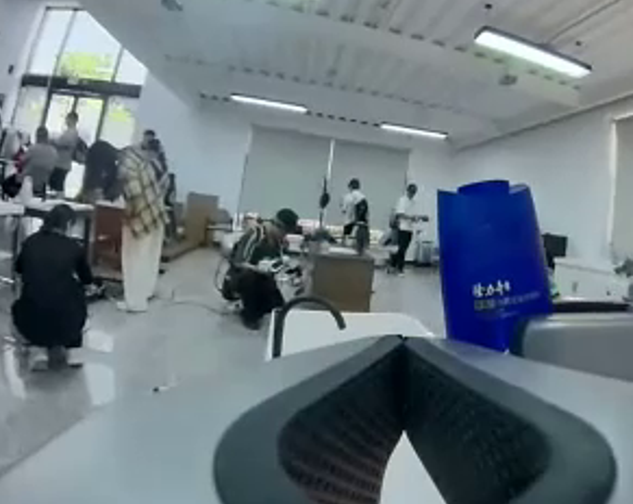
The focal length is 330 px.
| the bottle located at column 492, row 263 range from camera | 129 mm |
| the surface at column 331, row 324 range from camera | 1623 mm |
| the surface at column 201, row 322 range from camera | 2890 mm |
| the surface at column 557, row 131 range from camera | 3502 mm |
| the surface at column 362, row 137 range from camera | 4889 mm |
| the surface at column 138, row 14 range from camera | 2969 mm |
